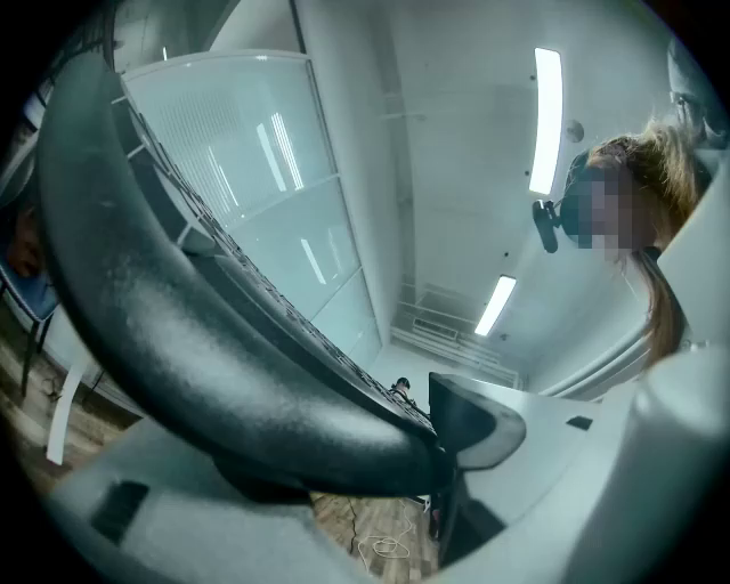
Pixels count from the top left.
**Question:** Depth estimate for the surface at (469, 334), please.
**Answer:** About 8.6 feet.

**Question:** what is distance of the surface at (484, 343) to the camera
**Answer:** Maybe 8.3 feet.

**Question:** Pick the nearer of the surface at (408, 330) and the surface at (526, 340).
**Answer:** The surface at (526, 340) is nearer the lens.

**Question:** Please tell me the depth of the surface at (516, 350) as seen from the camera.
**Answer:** Depth: 7.0 feet.

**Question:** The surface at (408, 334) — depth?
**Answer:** Depth: 9.4 feet.

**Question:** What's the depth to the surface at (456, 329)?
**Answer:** The camera is 8.8 feet from the surface at (456, 329).

